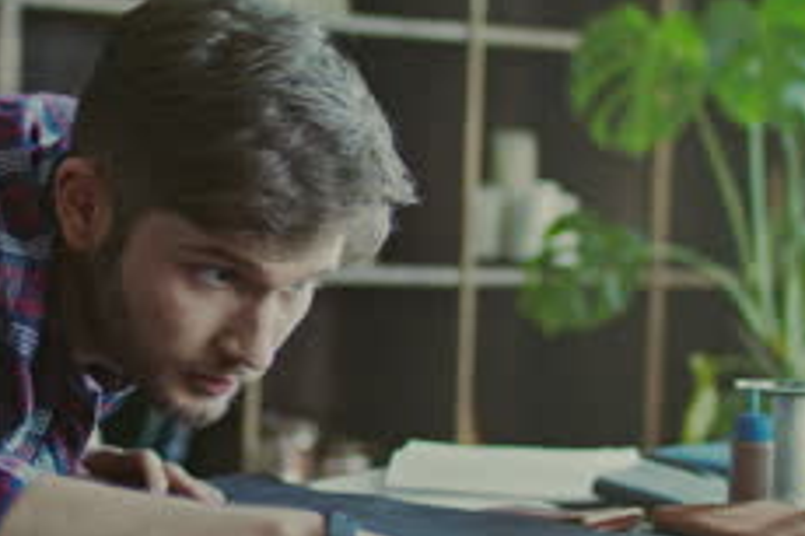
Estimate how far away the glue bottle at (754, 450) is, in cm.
176.3
